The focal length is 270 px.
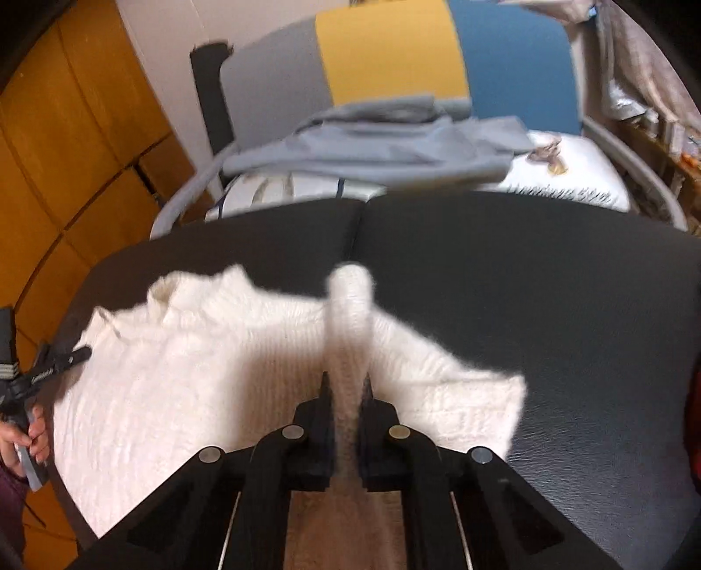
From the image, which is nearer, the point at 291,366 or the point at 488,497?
the point at 488,497

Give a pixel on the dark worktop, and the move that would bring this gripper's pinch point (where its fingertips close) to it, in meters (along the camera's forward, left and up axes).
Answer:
[526, 307], offset (0.043, -0.135, 0.036)

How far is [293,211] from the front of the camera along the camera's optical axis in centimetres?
33.1

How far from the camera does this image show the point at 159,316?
0.248 metres

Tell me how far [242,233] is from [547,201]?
0.385 meters

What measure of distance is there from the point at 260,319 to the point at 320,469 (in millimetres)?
156

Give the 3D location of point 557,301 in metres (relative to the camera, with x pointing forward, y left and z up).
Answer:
(0.166, -0.167, 0.004)

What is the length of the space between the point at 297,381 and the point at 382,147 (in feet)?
1.756

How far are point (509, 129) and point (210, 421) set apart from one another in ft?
2.357

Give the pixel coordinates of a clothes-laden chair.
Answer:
(517,66)

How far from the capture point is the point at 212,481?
0.056m

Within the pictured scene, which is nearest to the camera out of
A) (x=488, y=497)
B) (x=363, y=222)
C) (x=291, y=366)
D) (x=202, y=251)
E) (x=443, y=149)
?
(x=488, y=497)

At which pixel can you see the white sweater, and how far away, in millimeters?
[197,373], 190 millimeters

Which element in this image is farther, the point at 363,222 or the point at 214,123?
the point at 214,123

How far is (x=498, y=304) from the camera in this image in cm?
18.0

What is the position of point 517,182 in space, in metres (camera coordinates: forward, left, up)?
(0.414, -0.337, 0.244)

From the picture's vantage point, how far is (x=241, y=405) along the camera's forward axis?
165 millimetres

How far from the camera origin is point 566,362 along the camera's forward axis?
5.50 inches

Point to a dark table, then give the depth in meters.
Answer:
[548, 285], 0.176 meters

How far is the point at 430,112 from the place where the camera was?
508 millimetres

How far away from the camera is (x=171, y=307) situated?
9.44 inches
